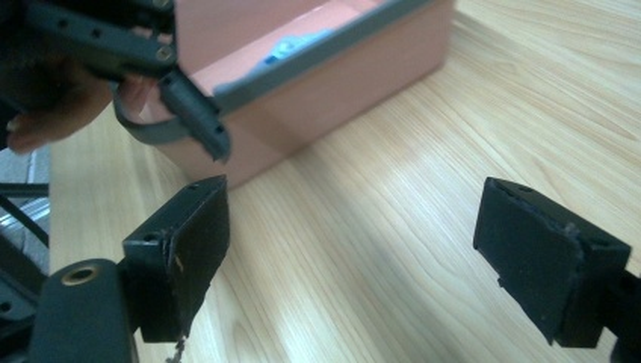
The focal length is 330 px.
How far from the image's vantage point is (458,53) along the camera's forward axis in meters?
0.294

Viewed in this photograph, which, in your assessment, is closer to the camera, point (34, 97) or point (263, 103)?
point (34, 97)

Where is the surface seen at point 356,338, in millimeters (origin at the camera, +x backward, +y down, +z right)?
(-187, 89, 21)

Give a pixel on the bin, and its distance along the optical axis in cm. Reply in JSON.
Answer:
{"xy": [325, 91], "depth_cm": 23.5}

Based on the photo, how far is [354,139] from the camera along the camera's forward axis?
266mm

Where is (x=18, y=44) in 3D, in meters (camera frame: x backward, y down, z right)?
(-0.115, -0.048, -0.106)

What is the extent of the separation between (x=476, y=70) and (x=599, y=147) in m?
0.108

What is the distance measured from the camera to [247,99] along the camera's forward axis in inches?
7.91

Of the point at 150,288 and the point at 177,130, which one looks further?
the point at 177,130

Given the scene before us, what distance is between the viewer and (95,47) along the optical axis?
12.0 cm

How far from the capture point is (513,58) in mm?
276

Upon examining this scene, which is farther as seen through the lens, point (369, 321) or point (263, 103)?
point (263, 103)

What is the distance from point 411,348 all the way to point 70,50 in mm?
209

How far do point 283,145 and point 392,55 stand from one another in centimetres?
10.6

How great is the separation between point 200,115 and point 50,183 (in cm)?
28.0

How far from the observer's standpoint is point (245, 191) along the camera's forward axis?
0.262 metres

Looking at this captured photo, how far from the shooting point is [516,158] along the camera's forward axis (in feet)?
0.740

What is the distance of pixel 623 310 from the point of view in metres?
0.061
